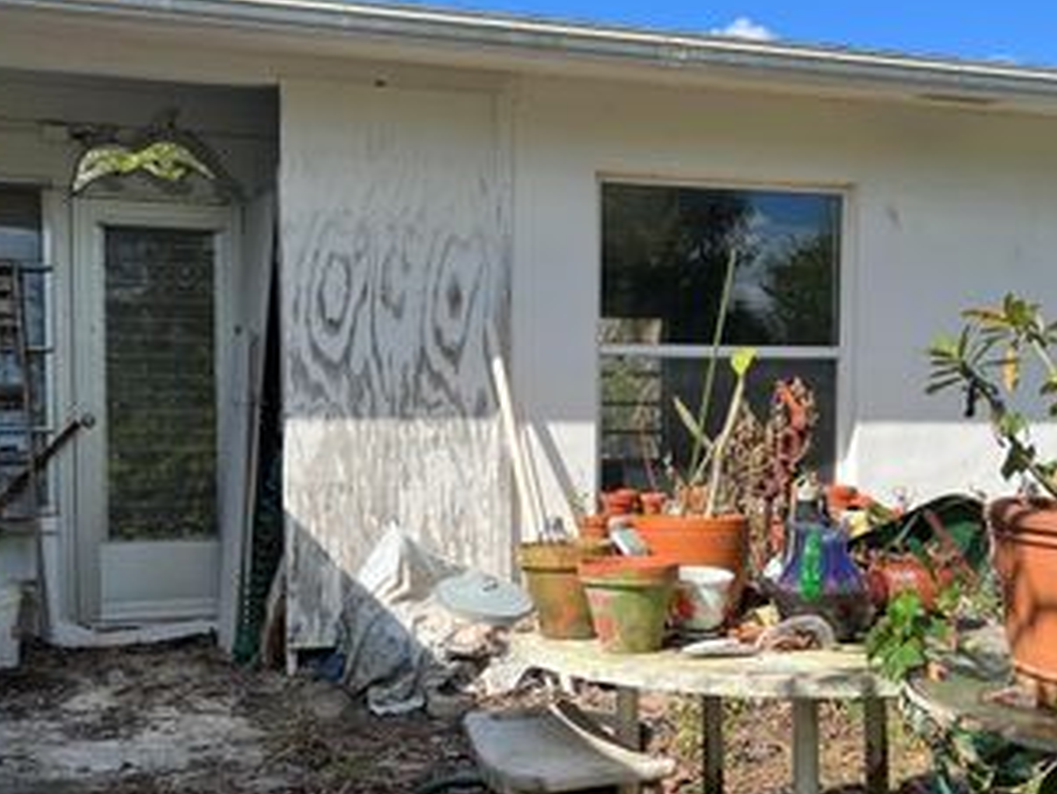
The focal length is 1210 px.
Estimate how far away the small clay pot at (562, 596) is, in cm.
269.9
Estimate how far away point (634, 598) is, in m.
2.475
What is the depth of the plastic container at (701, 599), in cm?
264.6
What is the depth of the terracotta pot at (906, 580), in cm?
267.4
